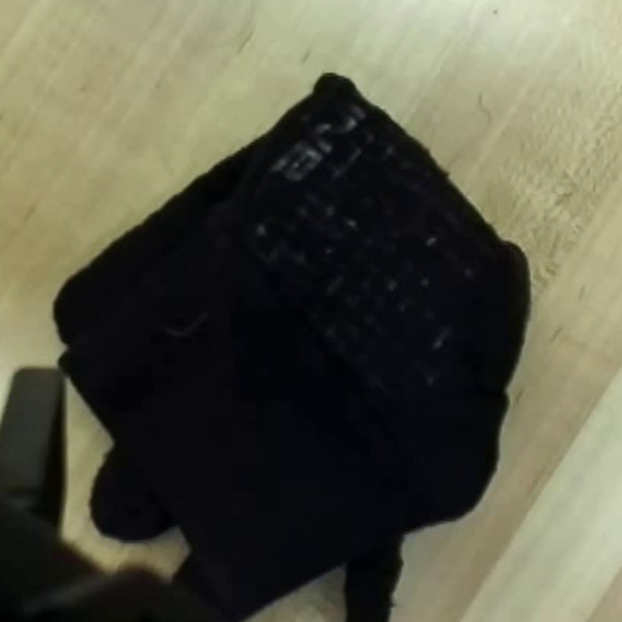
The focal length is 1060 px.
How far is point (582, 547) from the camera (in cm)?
26.5
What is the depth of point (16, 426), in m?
0.136
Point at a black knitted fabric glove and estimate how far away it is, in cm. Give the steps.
Location: (295, 322)
Edges: (180, 527), (430, 158)
Span in the image = √((430 - 180)² + (527 - 158)²) = 446 px
Physical span ≈ 10.4 cm
Depth = focal length · physical span / span in the image = 1060 · 10.4 / 446 = 24.7 cm
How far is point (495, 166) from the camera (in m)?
0.271
